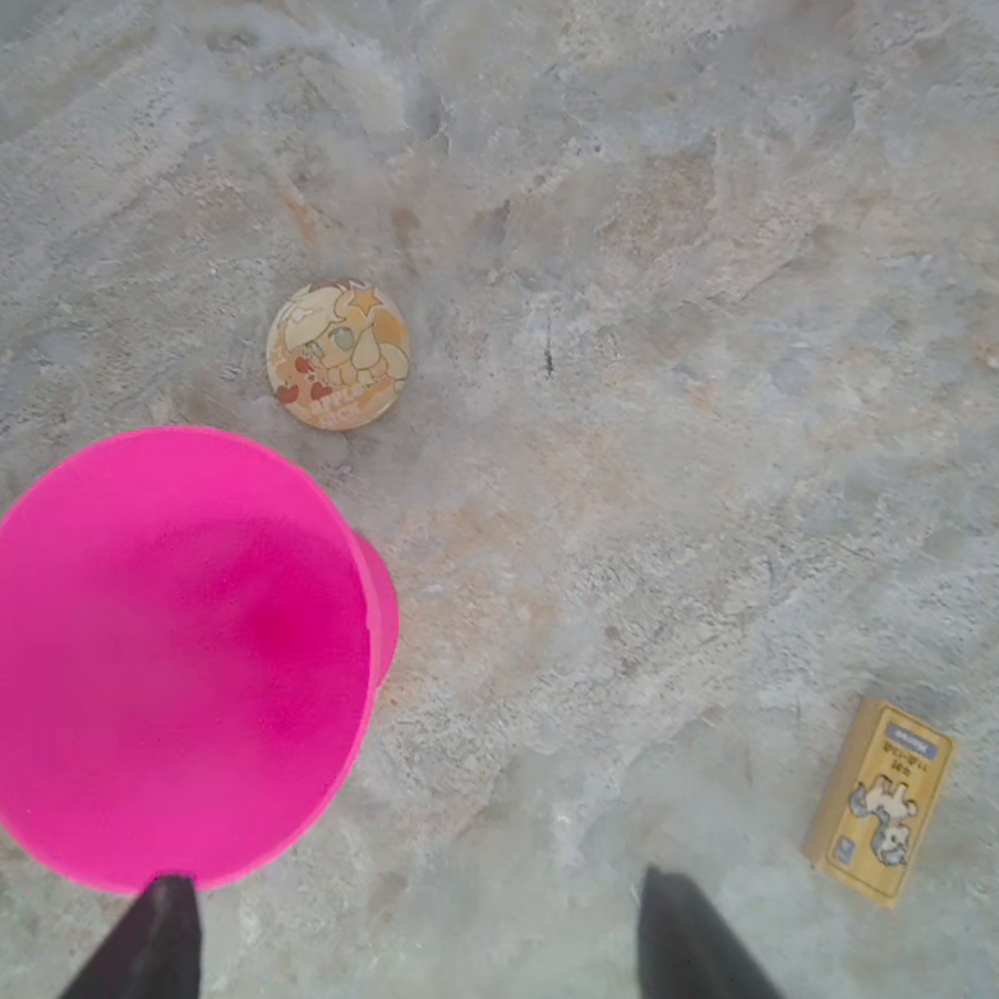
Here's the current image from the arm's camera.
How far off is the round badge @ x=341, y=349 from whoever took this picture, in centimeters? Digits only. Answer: 34.0
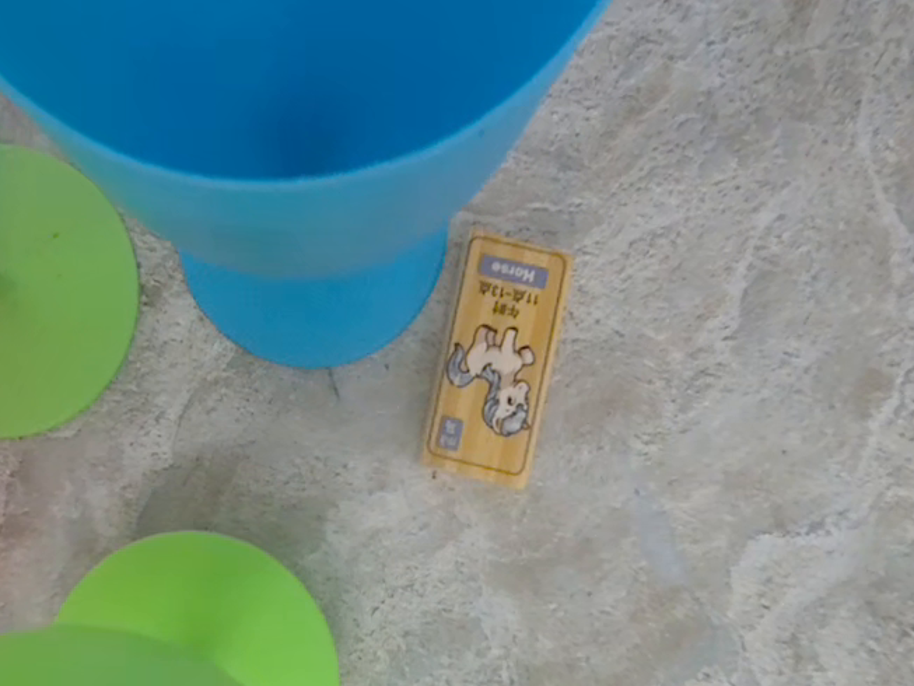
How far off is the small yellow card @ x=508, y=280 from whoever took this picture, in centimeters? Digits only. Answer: 24.7
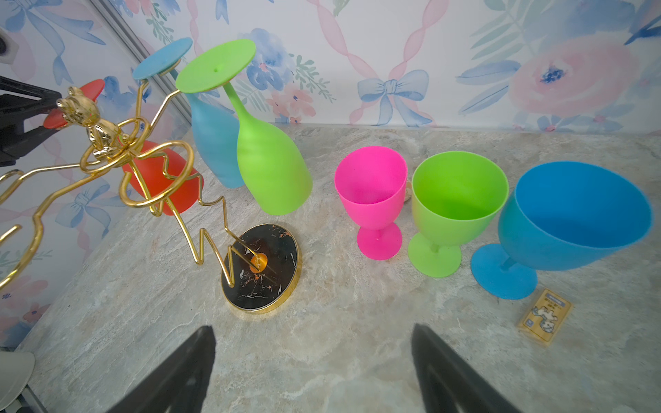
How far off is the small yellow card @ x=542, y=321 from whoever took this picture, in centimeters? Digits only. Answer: 27.5
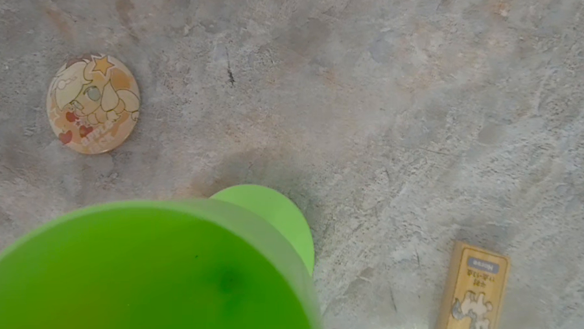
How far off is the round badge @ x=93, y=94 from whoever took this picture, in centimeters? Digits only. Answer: 26.6
